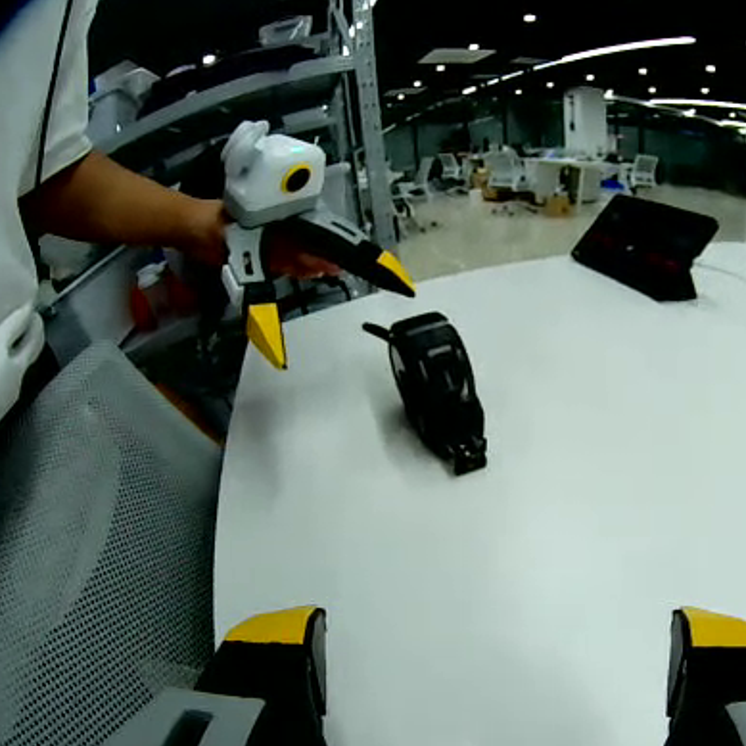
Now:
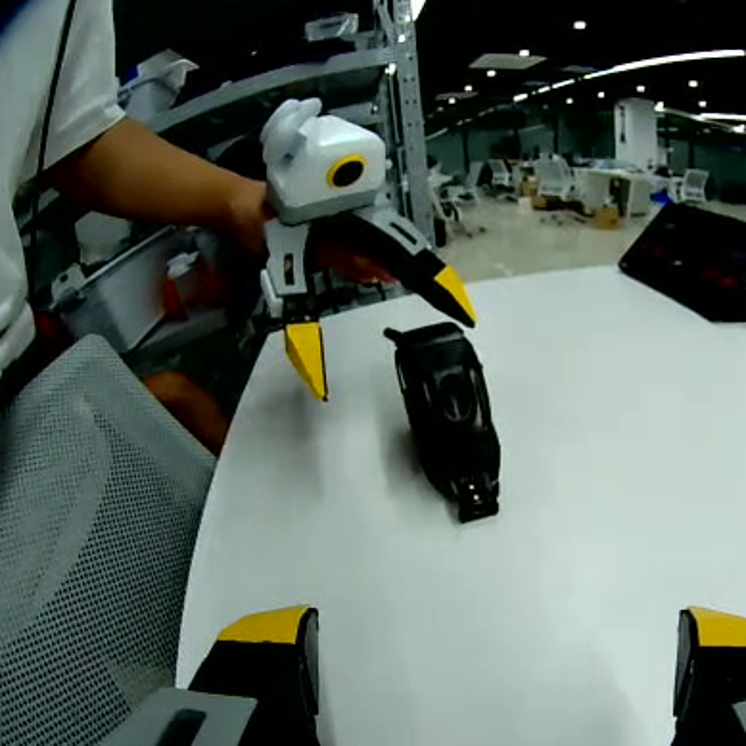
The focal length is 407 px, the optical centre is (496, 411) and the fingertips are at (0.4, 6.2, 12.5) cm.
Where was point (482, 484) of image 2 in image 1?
[471, 443]
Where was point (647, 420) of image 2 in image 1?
[604, 388]
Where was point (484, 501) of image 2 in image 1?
[474, 456]
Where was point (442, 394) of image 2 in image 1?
[436, 368]
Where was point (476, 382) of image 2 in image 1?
[462, 359]
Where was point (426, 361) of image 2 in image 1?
[420, 344]
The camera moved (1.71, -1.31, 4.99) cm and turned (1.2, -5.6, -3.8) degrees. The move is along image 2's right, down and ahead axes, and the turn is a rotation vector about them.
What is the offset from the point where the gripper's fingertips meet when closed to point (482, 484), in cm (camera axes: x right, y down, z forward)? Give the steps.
Match in image 1: (471, 443)
Lens distortion: small
Corrected for the turn = (471, 443) rotated by (-1.2, 5.6, 3.8) degrees = (508, 451)
Shift in y = 451 - 484 = -33 px
Pixels from centre = 451 - 411 = 40 px
Depth = (focal length * move down - pixels from centre * move ahead) / shift = (407 * (-1.31) - 40 * 4.99) / (-33) = (-533.17 - 199.6) / (-33) = -732.77 / (-33) = 22.2 cm
Right of the camera = (x - centre x) * depth / focal length = (482 - 496) * 22.2 / 407 = -0.8 cm
Down from the camera = (y - centre y) * depth / focal length = (484 - 411) * 22.2 / 407 = 4.0 cm
From the fingertips = (right, down, depth) - fingertips = (-0.8, 4.0, 22.2) - (0.4, 6.2, 12.5) = (-1.2, -2.2, 9.7) cm
Is that point where the fingertips would close? no
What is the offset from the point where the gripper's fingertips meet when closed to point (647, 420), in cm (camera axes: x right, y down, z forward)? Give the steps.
Match in image 1: (604, 388)
Lens distortion: too large to triangulate
Estimated depth ≈ 28.7 cm
Right of the camera ≈ 11.2 cm
Down from the camera ≈ 0.7 cm
From the fingertips = (right, down, depth) - fingertips = (11.2, 0.7, 28.7) - (0.4, 6.2, 12.5) = (10.8, -5.5, 16.2) cm
Is that point where the fingertips would close? no
